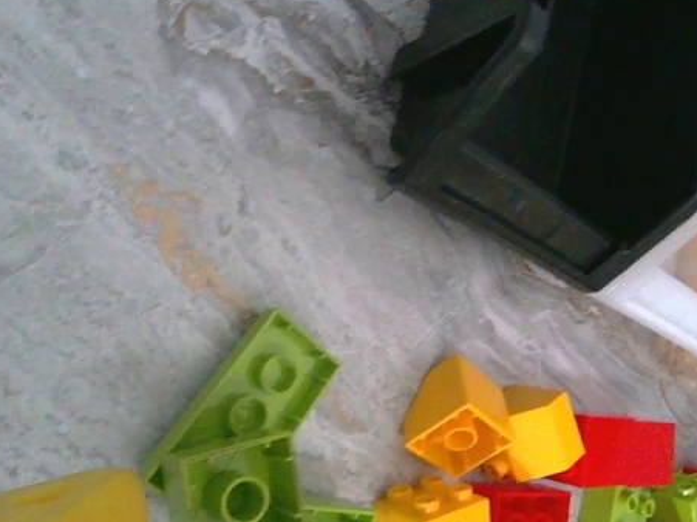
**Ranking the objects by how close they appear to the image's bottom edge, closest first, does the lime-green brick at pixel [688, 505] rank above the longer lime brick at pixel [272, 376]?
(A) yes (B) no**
A

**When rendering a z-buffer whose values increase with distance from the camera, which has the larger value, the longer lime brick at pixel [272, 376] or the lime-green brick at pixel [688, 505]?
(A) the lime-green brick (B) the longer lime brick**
A

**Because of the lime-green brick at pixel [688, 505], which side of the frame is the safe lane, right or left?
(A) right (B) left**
B

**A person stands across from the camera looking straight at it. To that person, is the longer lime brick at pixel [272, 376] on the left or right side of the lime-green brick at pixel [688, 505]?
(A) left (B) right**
B

